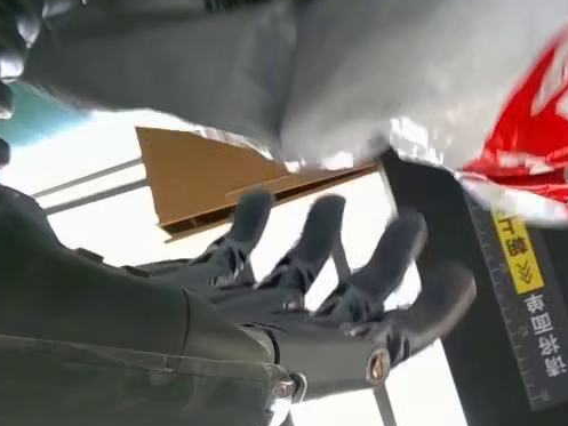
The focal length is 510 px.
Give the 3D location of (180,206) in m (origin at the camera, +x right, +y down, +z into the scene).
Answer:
(-0.087, -0.006, 0.448)

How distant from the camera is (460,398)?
1.183 feet

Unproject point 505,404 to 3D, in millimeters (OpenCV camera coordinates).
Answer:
(159, 138, 354)

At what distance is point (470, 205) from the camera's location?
1.223 ft

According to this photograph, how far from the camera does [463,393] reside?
1.181 ft

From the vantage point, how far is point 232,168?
44.7 centimetres

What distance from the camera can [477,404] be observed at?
14.07 inches

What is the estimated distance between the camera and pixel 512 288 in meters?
0.361

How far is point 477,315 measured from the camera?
0.363 m

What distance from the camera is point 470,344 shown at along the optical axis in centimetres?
36.2

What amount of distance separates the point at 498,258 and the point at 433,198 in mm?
66

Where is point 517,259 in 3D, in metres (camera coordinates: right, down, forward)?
(0.173, 0.035, 0.363)

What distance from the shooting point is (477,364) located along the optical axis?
360 millimetres
